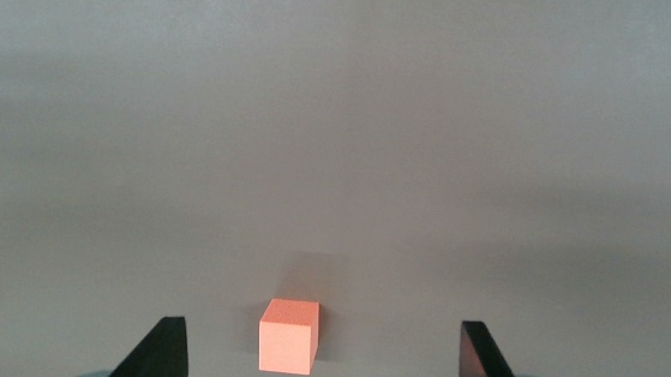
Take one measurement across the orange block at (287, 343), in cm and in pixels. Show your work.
Real span ≈ 8.3 cm
Opposite edges: (286, 372), (290, 300)
Span in the image = sqrt((290 - 286)^2 + (372 - 300)^2) = 72 px
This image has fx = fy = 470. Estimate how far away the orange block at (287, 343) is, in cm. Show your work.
Distance = focal length * real span / span in the image = 470 * 8.3 / 72 = 54.2 cm
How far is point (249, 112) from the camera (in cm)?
54.5
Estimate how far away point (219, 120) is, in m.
0.549
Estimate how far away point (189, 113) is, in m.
0.550
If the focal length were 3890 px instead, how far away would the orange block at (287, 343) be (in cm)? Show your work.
Distance = focal length * real span / span in the image = 3890 * 8.3 / 72 = 448.4 cm
